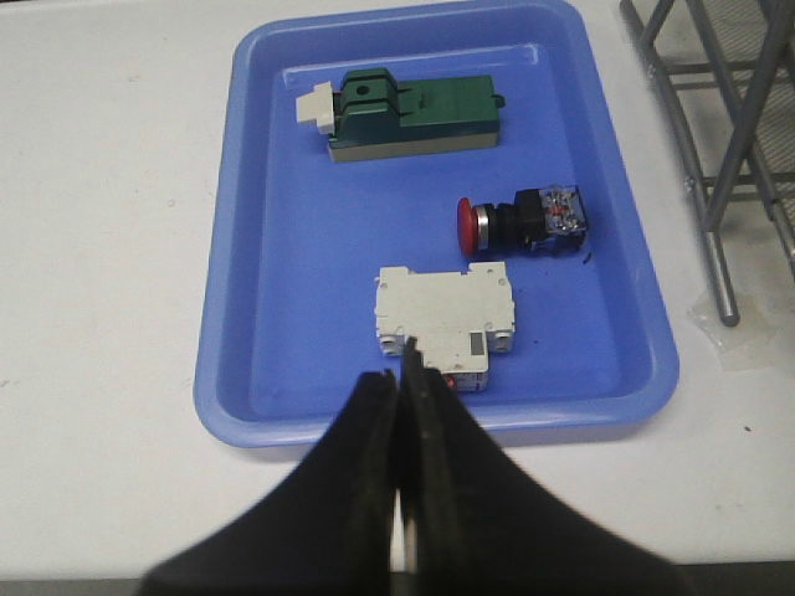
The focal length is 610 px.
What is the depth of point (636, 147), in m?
0.434
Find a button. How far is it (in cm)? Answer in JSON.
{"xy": [521, 222], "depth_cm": 36.8}
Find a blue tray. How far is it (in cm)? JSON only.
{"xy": [262, 286], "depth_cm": 40.0}
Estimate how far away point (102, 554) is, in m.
0.329
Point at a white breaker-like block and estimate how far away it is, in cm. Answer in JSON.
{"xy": [446, 317], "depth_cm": 33.9}
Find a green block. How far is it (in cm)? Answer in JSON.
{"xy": [410, 114], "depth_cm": 42.6}
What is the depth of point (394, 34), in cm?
48.2
